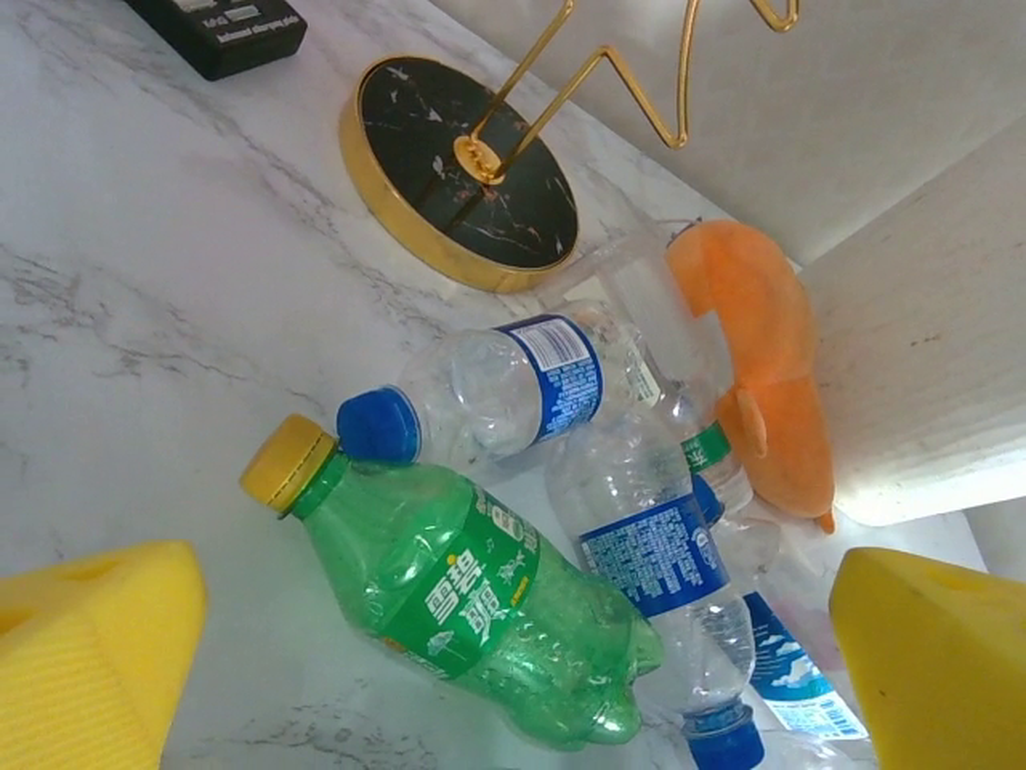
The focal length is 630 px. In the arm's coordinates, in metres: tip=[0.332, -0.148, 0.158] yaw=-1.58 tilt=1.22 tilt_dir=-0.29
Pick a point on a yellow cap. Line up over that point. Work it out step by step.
Yellow cap: at (289, 462)
Spot straight below the gripper: (229, 689)
Gap right in the picture ≈ -0.010 m (measured parallel to the ground, though from here the point appears right of the landing spot)
Gap up in the picture ≈ 0.057 m
Picture right, in the arm's axes = (cos(yaw), sin(yaw)) = (cos(-1.58), sin(-1.58)) = (-0.009, -1.000)
Picture up, in the arm's axes = (-sin(yaw), cos(yaw)) = (1.000, -0.009)
Move = gap right × picture right + gap up × picture up = -0.010 × (-0.009, -1.000) + 0.057 × (1.000, -0.009) = (0.057, 0.009) m
New position = tip + move = (0.332, -0.148) + (0.057, 0.009) = (0.389, -0.139) m
Length of the move = √(0.057² + 0.009²) = 0.058 m
Lined up before moving (within 0.02 m)? 0.058 ≥ 0.02, so no
